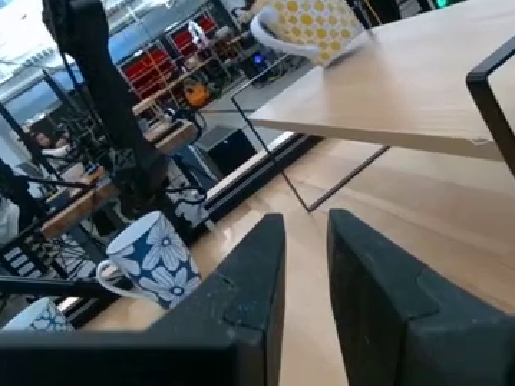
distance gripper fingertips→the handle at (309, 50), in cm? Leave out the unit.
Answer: 42.9
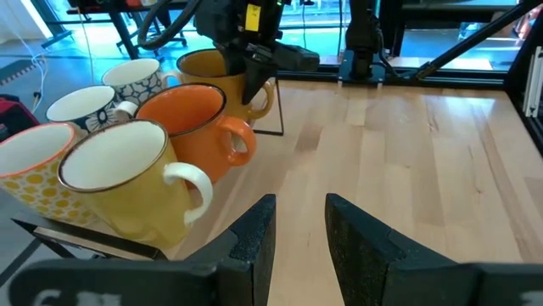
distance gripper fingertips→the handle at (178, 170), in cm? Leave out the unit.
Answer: 16.2
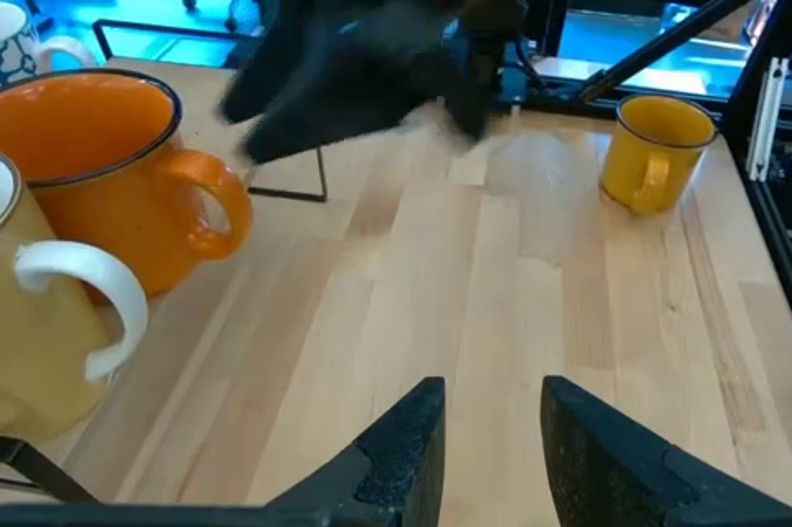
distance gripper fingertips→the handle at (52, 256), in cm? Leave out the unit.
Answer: 19.1
